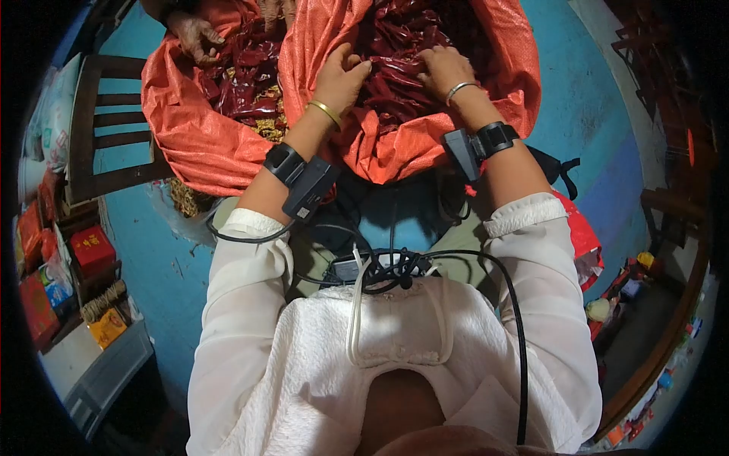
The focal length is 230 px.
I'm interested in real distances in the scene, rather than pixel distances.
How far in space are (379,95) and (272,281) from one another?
331 mm

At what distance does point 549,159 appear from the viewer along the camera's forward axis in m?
0.691

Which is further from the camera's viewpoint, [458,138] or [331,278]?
[331,278]

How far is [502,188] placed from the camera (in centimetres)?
24.3

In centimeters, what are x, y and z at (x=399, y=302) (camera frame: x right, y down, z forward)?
(3.2, 8.7, 23.9)

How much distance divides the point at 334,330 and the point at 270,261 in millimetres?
112

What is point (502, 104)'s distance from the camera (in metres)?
0.263

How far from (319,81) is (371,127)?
10.7cm

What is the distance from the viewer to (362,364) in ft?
0.552

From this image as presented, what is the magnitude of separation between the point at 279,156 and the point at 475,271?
1.050 feet

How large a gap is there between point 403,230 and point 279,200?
1.802ft

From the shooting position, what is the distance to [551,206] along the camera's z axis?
0.674 ft

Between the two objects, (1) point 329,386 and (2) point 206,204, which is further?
(2) point 206,204

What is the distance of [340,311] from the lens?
233 mm

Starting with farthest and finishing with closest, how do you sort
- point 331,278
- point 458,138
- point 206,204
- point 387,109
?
point 206,204
point 387,109
point 331,278
point 458,138

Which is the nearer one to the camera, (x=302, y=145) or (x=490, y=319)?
(x=490, y=319)

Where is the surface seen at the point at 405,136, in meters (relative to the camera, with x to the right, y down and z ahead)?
(0.052, -0.123, 0.321)

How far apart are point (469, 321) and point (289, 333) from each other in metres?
0.183

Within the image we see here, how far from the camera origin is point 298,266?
12.70 inches

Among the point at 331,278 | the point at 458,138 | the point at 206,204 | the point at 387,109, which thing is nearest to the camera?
the point at 458,138

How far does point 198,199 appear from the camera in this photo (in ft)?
1.871

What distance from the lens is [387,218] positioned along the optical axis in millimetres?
741

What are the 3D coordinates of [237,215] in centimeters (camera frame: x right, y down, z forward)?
(-15.0, -0.6, 23.4)
